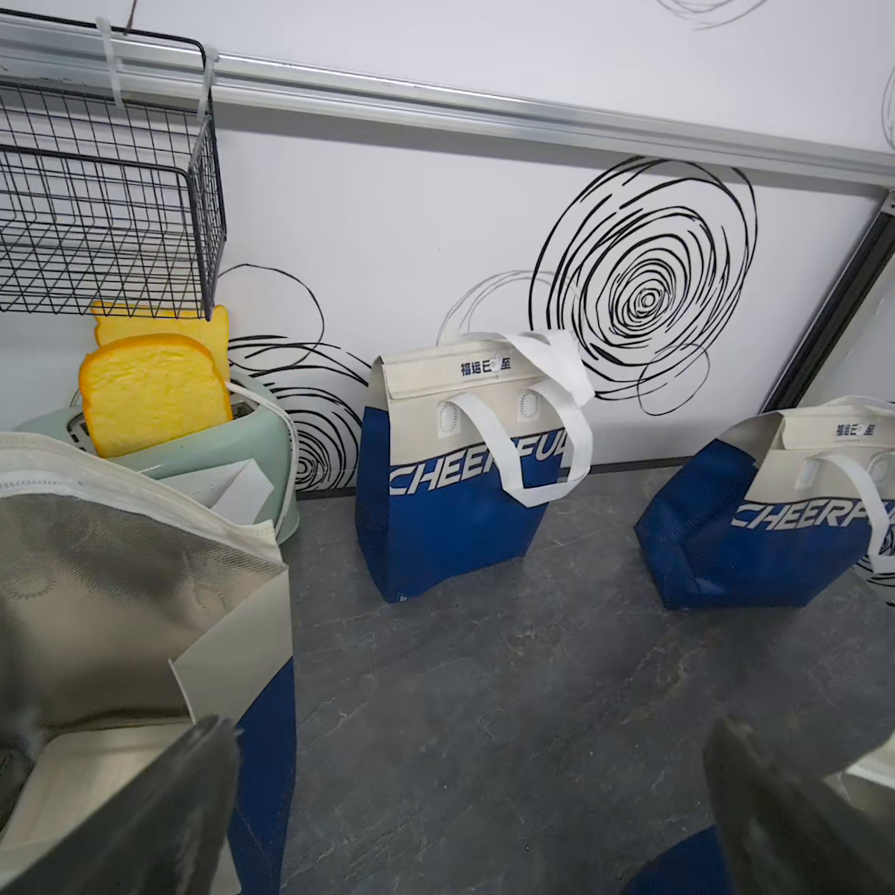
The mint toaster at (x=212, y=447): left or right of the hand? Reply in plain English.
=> From the hand's current position, the mint toaster at (x=212, y=447) is to the left.
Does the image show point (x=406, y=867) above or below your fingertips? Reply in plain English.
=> Point (x=406, y=867) appears below the fingertips in the image.
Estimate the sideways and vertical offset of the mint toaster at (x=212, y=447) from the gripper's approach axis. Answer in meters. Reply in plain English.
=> The alignment correction needed for the mint toaster at (x=212, y=447) in the gripper's own frame is 0.226 m left and 0.109 m down.
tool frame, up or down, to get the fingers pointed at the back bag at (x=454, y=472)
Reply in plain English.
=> In the tool frame, pointing straight at the back bag at (x=454, y=472) requires the gripper to move down.
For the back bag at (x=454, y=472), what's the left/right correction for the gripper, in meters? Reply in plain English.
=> Compared with the fingertips, the back bag at (x=454, y=472) sits off to the side by 0.011 m left.
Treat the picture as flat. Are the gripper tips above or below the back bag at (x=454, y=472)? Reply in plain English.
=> The gripper tips appear below the back bag at (x=454, y=472) in the picture.
